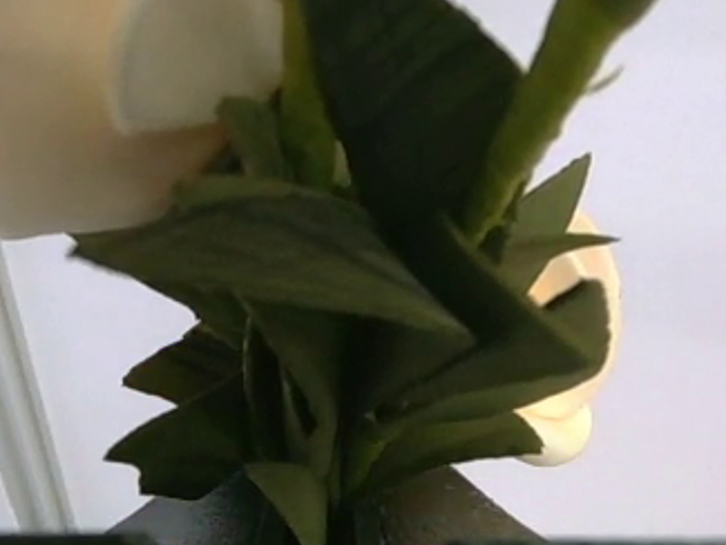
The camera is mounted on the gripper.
I want to know how far the point at column 153, row 331 is from the point at column 244, row 532. (Unit: millimeters) Number only.
503
I want to know how far the point at column 240, row 423 is from the point at column 316, row 153. (Unit: millimeters) Number only.
34
I want to know how far the point at column 602, row 215 is from the point at column 463, row 336. (Unit: millimeters) Number only.
394
What is the distance between the camera and the point at column 316, row 153? (Unit: millimeters) Number only.
92
Could you estimate how far the point at column 244, row 532 is from the camera? (Unit: millimeters) Number only.
78
which one closer to camera, the point at column 463, row 336 or the point at column 48, row 295?
point at column 463, row 336
